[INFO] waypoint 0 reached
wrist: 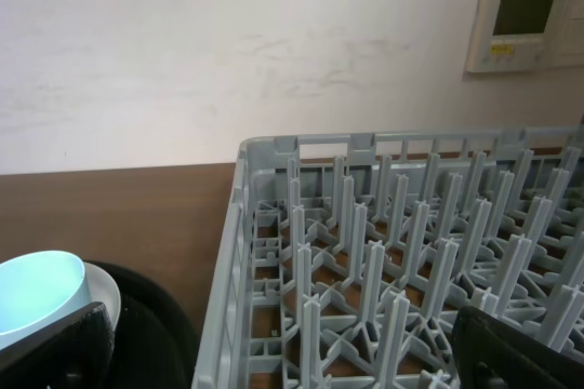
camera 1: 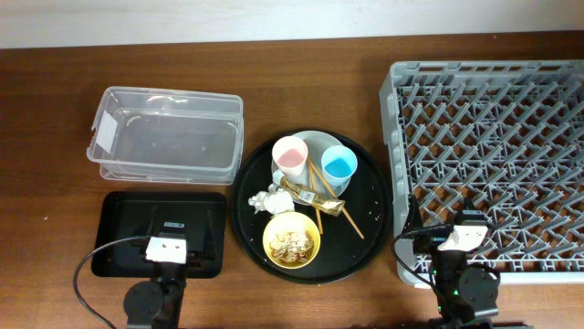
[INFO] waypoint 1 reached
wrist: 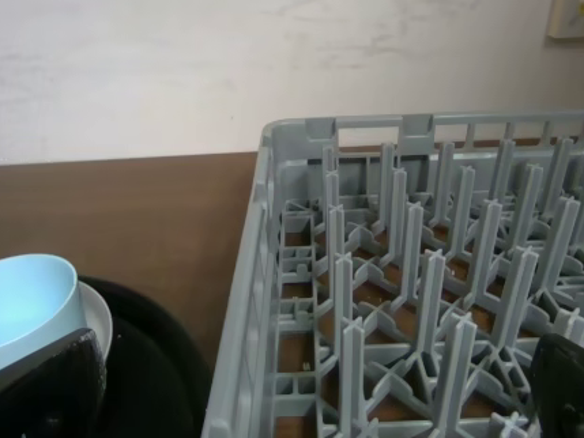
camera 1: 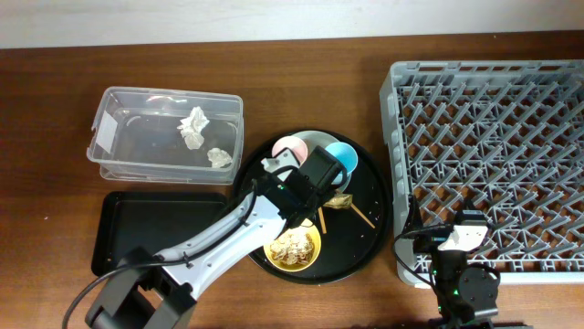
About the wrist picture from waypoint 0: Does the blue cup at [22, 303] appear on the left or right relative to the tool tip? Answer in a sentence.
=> That's left.
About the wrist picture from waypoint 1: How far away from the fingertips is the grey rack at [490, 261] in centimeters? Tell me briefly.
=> Approximately 27 cm.
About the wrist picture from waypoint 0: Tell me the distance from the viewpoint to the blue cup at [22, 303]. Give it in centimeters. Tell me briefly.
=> 26 cm, roughly.
